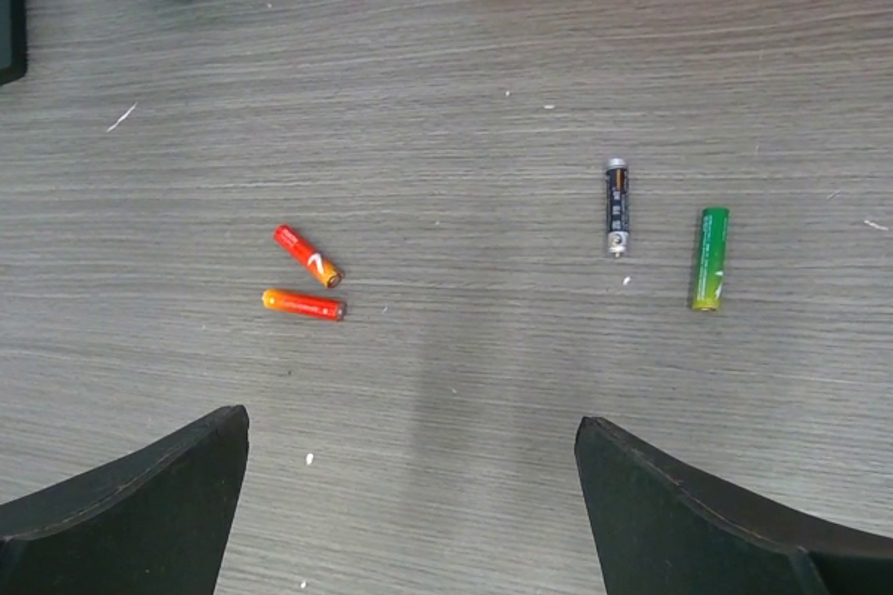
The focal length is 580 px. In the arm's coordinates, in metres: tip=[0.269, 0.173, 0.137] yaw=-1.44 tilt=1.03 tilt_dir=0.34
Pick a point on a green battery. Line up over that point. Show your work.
Green battery: at (709, 260)
Going straight down, the gripper lands at: (501, 427)
Error right in the picture ~ 0.089 m
Error up in the picture ~ 0.068 m
Picture right, in the arm's axes = (cos(yaw), sin(yaw)) = (cos(-1.44), sin(-1.44)) = (0.130, -0.991)
Picture up, in the arm's axes = (-sin(yaw), cos(yaw)) = (0.991, 0.130)
Move = error right * picture right + error up * picture up = 0.089 * (0.130, -0.991) + 0.068 * (0.991, 0.130) = (0.079, -0.079) m
Target = tip + move = (0.269, 0.173) + (0.079, -0.079) = (0.348, 0.094) m
Distance to move = sqrt(0.079**2 + (-0.079)**2) = 0.112 m
Lined up already (within 0.02 m)? 0.112 >= 0.02, so no
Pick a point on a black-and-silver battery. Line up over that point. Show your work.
Black-and-silver battery: at (617, 177)
Going straight down, the gripper lands at: (501, 427)
Error right in the picture ~ 0.054 m
Error up in the picture ~ 0.107 m
Picture right, in the arm's axes = (cos(yaw), sin(yaw)) = (cos(-1.44), sin(-1.44)) = (0.130, -0.991)
Picture up, in the arm's axes = (-sin(yaw), cos(yaw)) = (0.991, 0.130)
Move = error right * picture right + error up * picture up = 0.054 * (0.130, -0.991) + 0.107 * (0.991, 0.130) = (0.113, -0.040) m
Target = tip + move = (0.269, 0.173) + (0.113, -0.040) = (0.382, 0.133) m
Distance to move = sqrt(0.113**2 + (-0.040)**2) = 0.120 m
Lined up already (within 0.02 m)? 0.120 >= 0.02, so no
